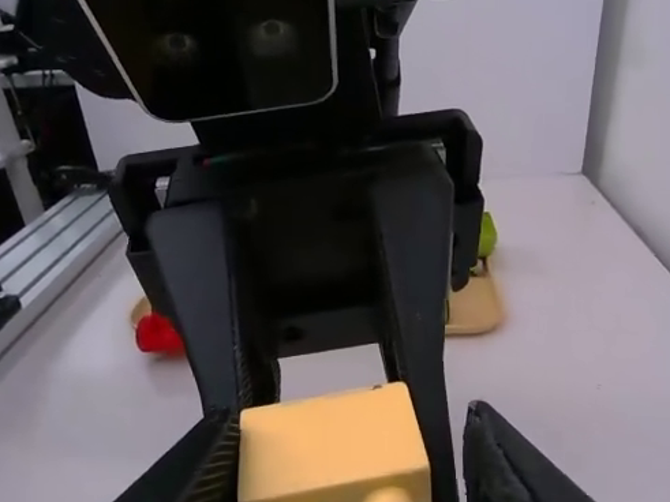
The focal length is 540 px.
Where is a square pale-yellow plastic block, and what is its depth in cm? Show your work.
Pixel: (336, 479)
Opposite edges: (240, 477), (429, 471)
Size in pixels = √((429 - 240)² + (477 - 471)²) = 189 px
Real size ≈ 3.0 cm
Depth = focal length · real size / size in pixels = 540 · 3.0 / 189 = 8.6 cm
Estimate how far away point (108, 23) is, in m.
0.089
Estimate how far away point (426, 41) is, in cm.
77.6
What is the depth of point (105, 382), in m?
0.481
